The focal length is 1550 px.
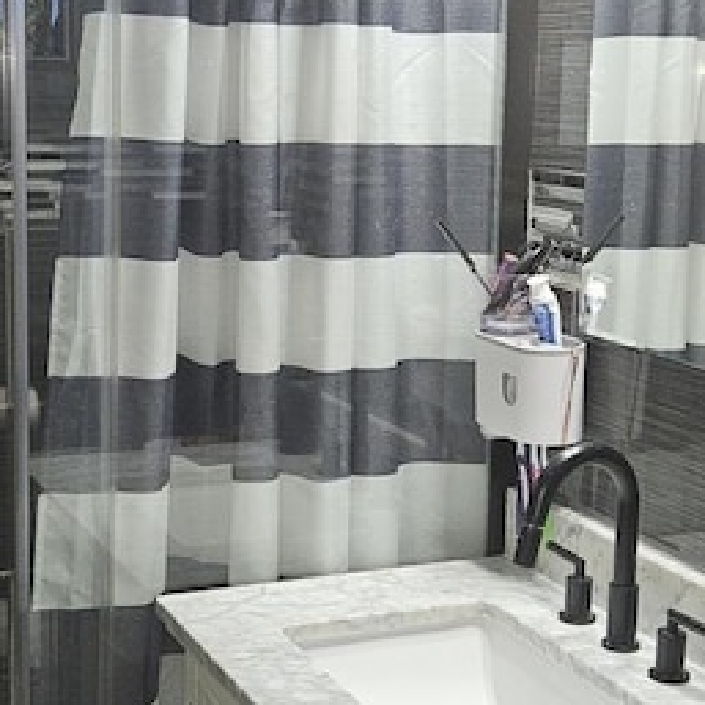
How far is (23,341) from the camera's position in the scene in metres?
2.15

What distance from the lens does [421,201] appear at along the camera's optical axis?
88.3 inches

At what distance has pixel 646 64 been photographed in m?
1.97

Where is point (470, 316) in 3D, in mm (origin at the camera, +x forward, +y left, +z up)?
(2296, -176, 53)

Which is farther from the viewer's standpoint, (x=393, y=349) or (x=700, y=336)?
(x=393, y=349)

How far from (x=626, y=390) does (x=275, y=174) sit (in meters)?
0.57

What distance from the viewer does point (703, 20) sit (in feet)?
6.07

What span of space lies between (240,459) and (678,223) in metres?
0.71

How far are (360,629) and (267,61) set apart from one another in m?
0.77

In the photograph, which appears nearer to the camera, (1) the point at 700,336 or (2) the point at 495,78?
(1) the point at 700,336

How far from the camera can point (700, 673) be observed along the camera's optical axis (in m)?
1.87

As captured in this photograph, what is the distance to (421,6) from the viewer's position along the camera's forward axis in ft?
7.21

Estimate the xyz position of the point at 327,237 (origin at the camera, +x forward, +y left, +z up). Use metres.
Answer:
(2.19, 0.03, 0.16)

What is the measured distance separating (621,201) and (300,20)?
0.51 metres

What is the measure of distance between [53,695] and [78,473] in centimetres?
32

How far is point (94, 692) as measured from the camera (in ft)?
7.26

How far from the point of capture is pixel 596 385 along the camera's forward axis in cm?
217

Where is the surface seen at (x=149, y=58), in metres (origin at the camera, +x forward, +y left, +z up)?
(2.07, 0.27, 0.39)

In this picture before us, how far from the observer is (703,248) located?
1.90 m

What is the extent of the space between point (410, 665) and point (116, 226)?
71 centimetres
